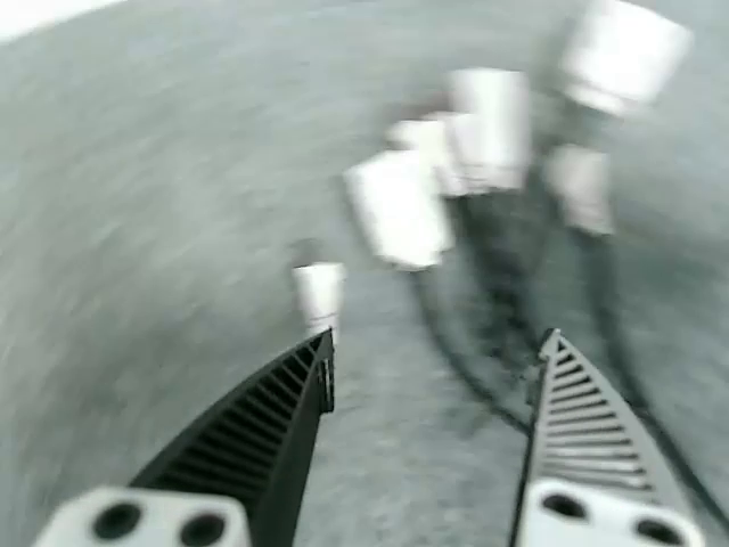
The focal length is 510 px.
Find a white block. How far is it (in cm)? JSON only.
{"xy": [399, 207], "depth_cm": 24.0}
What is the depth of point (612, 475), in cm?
8.0
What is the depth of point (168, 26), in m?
0.327
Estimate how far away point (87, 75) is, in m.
0.331
